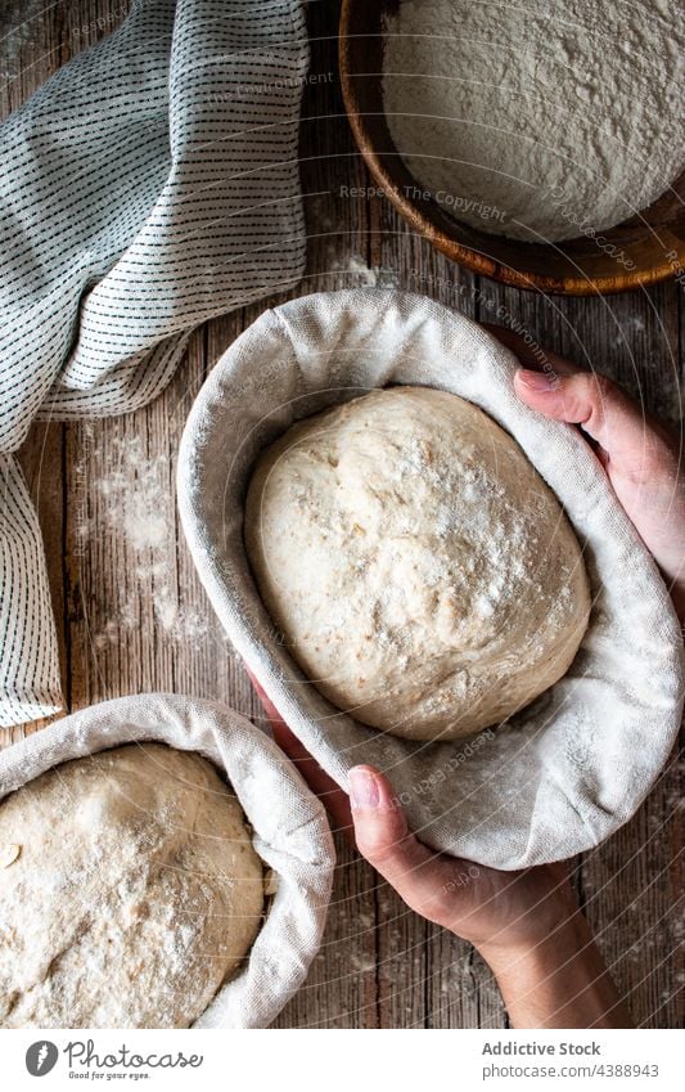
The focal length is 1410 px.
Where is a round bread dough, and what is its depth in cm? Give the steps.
Position in the image: (415, 562)
Edges: (302, 421), (528, 701)
Apparent span = √((528 - 302)² + (701 - 421)²) = 360 px
True span ≈ 18.5 cm
Distance from the camera = focal length × true span / apparent span = 1410 × 18.5 / 360 = 72.5 cm
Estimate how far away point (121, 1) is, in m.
0.790
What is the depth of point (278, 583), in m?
0.737
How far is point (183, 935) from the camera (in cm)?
74.0
